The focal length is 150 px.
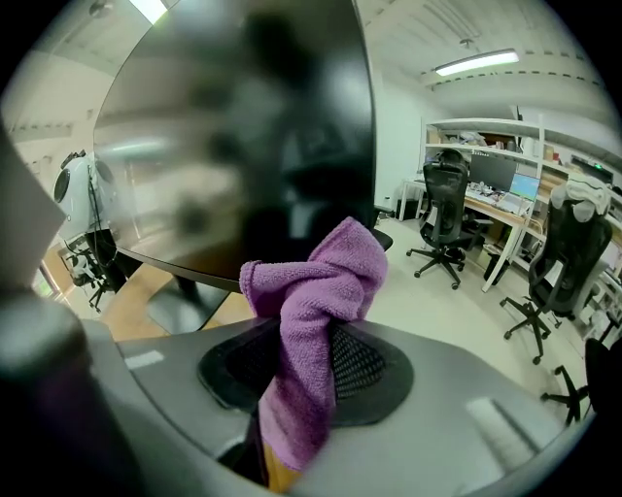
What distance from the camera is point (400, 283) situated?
1.108m

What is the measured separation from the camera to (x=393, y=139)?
5.447 ft

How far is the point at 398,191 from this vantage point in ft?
7.155

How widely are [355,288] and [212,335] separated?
8.4 centimetres

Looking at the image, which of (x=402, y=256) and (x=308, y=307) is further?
(x=402, y=256)

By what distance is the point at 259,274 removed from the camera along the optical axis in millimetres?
91

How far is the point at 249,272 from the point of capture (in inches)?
3.57

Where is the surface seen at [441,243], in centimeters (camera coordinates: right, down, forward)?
(105.0, -1.3, 92.9)

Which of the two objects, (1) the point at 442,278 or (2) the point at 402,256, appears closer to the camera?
(1) the point at 442,278

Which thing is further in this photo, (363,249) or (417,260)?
(417,260)

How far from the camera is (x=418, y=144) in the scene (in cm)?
179.9

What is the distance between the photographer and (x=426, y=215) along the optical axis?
104.9 centimetres

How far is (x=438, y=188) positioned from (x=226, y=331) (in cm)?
138.8

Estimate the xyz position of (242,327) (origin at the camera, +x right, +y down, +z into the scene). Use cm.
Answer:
(-3.8, 4.7, 7.2)

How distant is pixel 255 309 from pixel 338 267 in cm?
6.8

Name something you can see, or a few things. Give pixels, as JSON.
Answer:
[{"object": "purple cloth", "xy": [312, 329]}]

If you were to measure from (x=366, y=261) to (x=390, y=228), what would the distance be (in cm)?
221.8

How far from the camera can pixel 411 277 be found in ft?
3.803
